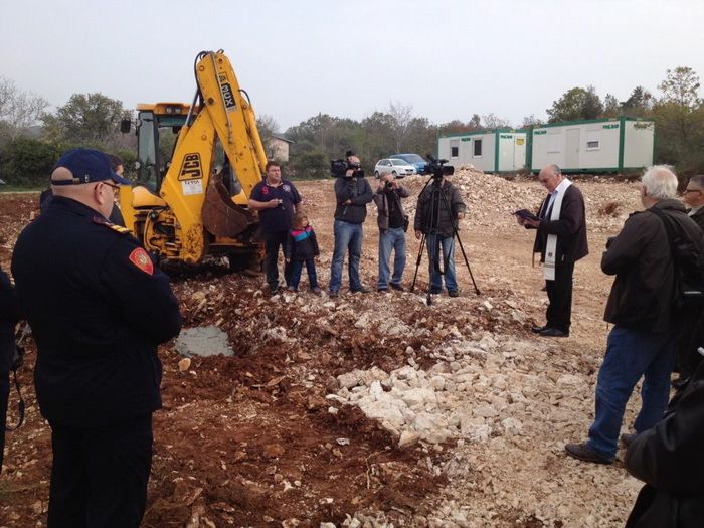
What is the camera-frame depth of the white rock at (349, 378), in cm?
564.1
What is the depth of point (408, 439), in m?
4.445
